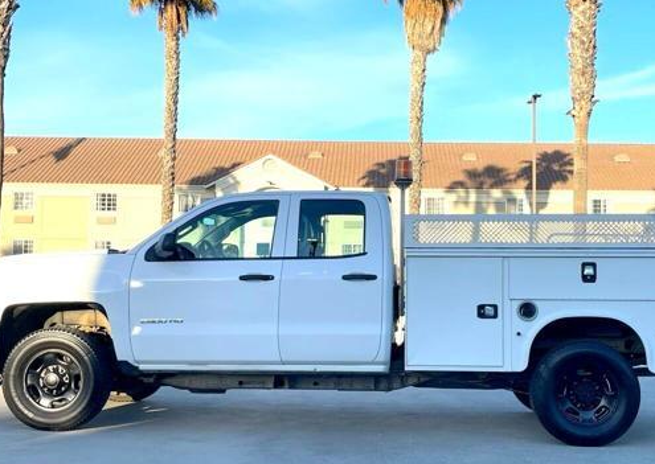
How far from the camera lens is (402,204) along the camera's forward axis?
7.40 m

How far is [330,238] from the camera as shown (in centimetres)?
755

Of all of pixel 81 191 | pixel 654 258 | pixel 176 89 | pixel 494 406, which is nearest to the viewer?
pixel 654 258

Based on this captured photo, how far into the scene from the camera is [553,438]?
7635 millimetres

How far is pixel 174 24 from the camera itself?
29.0 m

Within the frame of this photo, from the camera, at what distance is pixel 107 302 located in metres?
7.68

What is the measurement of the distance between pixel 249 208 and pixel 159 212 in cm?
4179

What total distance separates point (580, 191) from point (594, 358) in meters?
13.4

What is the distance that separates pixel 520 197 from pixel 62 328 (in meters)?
41.3

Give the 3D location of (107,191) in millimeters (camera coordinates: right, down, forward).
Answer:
(-12552, -2351, 48785)

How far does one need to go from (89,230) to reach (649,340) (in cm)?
4507

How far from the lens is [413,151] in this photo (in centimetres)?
2729

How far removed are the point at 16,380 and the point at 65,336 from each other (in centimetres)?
59

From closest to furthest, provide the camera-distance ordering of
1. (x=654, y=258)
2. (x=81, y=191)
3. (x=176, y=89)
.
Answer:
1. (x=654, y=258)
2. (x=176, y=89)
3. (x=81, y=191)

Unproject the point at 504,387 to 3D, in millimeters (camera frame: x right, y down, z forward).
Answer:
(1613, 1421, 7606)

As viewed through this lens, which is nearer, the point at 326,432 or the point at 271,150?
the point at 326,432

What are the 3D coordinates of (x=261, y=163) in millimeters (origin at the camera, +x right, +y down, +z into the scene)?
(-3507, -3659, 44928)

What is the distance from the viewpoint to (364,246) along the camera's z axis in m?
7.43

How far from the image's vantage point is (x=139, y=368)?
7.67 m

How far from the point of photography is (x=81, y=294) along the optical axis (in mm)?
7765

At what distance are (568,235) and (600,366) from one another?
3.88ft

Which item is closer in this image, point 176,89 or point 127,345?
point 127,345

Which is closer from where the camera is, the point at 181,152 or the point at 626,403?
the point at 626,403
